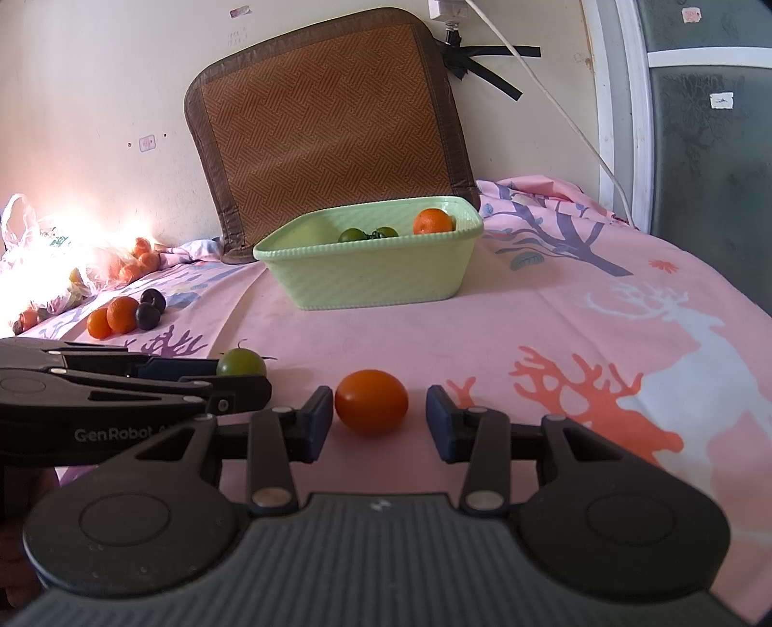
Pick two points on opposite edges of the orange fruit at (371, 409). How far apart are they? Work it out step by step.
True size ≈ 2.7 cm
Edges: (371, 369), (371, 436)
Size in the image = 436 - 369 = 67 px
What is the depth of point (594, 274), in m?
0.259
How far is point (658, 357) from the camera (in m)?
0.158
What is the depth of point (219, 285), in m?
0.354
